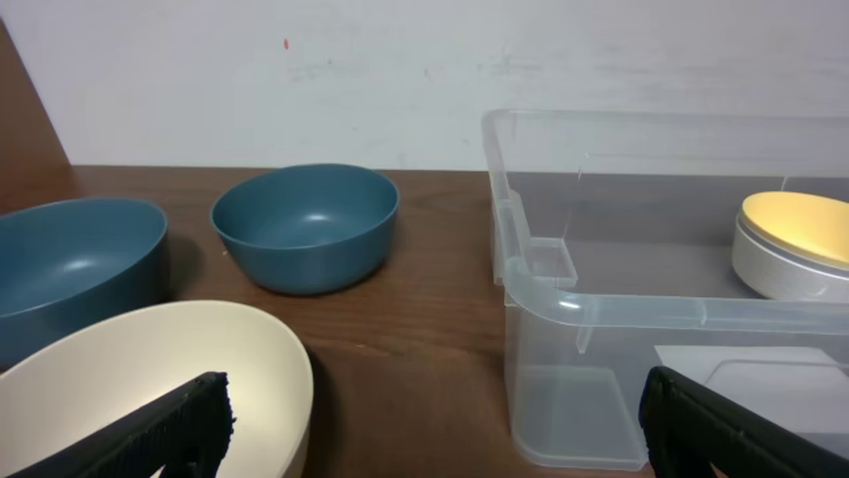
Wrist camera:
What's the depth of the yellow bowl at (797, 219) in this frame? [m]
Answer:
Roughly 0.347 metres.
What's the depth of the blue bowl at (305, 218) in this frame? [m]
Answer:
Roughly 0.469 metres.
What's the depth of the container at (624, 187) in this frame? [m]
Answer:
Roughly 0.407 metres.
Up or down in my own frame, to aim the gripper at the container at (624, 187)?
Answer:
Down.
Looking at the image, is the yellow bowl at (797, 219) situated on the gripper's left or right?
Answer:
Right.
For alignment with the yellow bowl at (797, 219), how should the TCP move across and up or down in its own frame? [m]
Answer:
Right: 0.302 metres; down: 0.065 metres.
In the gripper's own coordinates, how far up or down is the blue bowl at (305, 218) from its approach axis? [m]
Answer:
Down: 0.113 metres.
